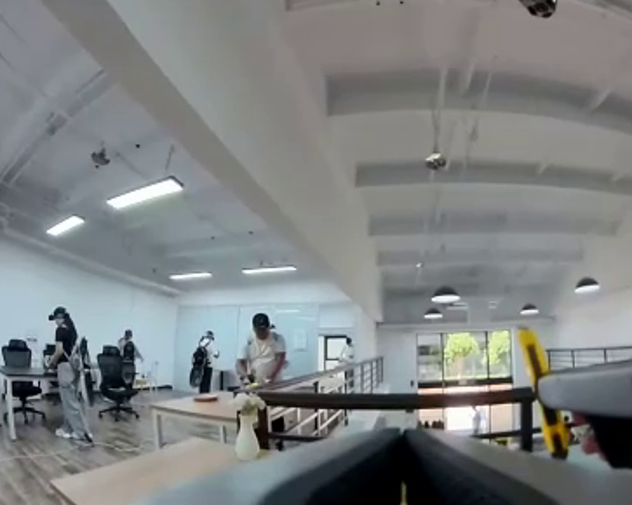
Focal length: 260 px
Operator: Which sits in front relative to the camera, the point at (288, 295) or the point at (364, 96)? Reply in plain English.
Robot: The point at (364, 96) is nearer.
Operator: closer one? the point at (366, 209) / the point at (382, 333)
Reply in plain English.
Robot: The point at (366, 209) is nearer.
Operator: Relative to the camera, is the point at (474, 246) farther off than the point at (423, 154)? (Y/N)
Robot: Y
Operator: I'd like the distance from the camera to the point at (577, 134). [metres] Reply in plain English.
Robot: The point at (577, 134) sits about 2.25 meters away.
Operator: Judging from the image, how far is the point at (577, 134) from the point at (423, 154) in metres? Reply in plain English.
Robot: The distance is about 2.10 meters.
